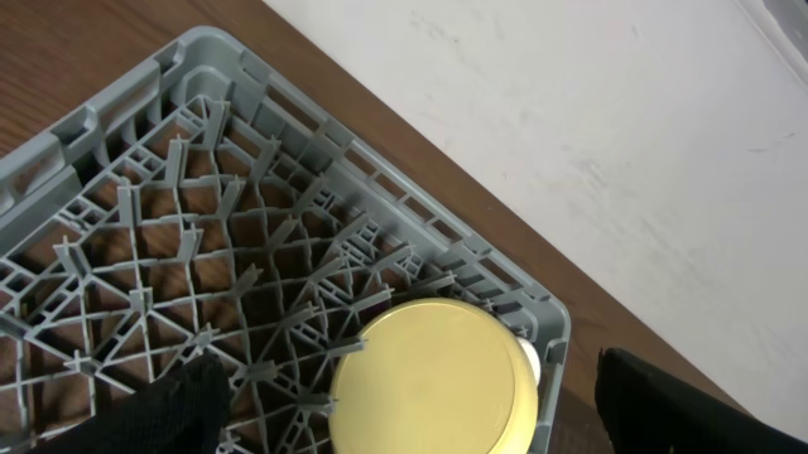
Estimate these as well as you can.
Question: Relative to my fingertips, how far to the side is the yellow plate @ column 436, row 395 (inches)? A rough figure will do. Leave out the unit. Use signs: + is right.
Answer: 1

Question: Figure out if the end effector must move up or down in its own image frame to point at the yellow plate.
Answer: down

Question: how far do I still have to push forward to be even with the yellow plate
In inches, please. A rough figure will do. Leave out the unit.
Answer: 7

